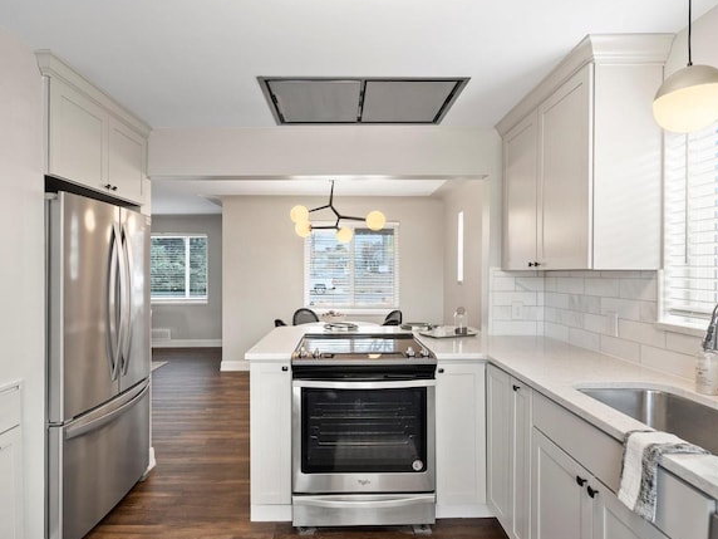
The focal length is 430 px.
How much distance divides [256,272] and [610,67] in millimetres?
5282

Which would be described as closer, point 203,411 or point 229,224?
point 203,411

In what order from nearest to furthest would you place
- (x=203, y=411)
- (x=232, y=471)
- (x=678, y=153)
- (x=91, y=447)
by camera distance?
1. (x=678, y=153)
2. (x=91, y=447)
3. (x=232, y=471)
4. (x=203, y=411)

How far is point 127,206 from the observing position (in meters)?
2.96

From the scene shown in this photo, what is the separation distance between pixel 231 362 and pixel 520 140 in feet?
16.8

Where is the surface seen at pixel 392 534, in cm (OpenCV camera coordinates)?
(18, 146, 236)

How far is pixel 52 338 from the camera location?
2.01 m

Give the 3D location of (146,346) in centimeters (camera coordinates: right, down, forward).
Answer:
(-145, 52, 289)

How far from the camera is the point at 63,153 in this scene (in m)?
2.10

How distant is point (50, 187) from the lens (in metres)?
2.20

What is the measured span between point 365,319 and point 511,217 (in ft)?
12.9

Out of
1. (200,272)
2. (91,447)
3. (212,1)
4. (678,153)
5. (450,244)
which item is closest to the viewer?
(212,1)

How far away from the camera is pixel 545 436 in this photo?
1.76 m

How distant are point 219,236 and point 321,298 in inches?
118

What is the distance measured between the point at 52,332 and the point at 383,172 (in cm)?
215

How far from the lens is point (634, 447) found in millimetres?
1181

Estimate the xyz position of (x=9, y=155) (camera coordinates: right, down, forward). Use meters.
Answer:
(-1.50, -0.49, 1.80)

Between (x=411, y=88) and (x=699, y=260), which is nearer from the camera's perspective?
(x=699, y=260)

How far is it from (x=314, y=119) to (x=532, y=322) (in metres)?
2.10

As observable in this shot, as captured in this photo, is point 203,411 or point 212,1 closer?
point 212,1

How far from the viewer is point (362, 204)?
647 centimetres

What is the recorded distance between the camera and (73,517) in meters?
2.11

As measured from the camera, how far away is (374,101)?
2.52 m
